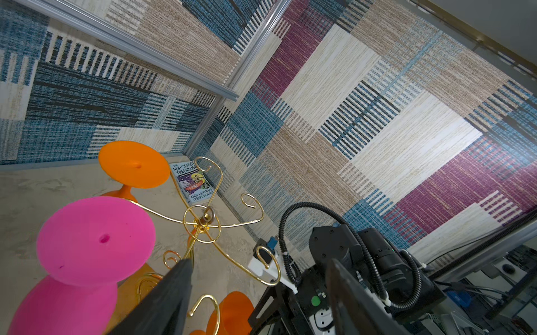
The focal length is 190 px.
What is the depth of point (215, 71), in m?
0.750
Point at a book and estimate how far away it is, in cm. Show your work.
Position in the image: (196, 190)
Edge pixels: (180, 162), (204, 202)
Size in pixels = sqrt((204 - 180)^2 + (202 - 162)^2) = 47 px
True size: about 20.0 cm
Depth = focal length * true size / size in pixels = 190 * 20.0 / 47 = 80.9 cm
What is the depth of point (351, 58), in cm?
66.1
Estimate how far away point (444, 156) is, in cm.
59.0
